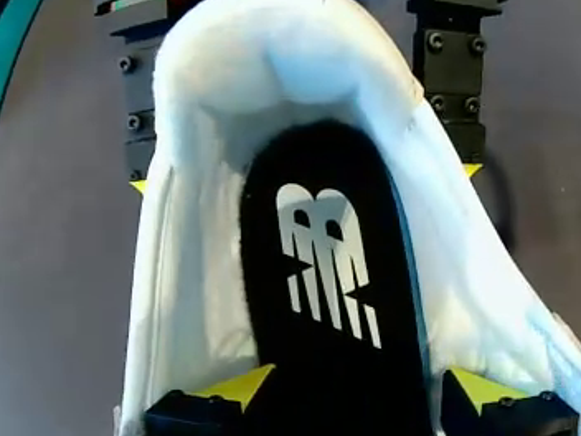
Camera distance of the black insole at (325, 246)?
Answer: 10.9 centimetres
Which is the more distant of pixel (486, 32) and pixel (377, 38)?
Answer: pixel (486, 32)
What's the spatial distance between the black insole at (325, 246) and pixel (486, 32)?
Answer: 18.3 centimetres
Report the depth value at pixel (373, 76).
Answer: 6.6 centimetres
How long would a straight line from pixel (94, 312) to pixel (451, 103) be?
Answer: 19.1 centimetres
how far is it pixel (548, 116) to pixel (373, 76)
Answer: 16.7 centimetres
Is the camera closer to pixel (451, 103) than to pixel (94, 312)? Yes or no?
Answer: yes
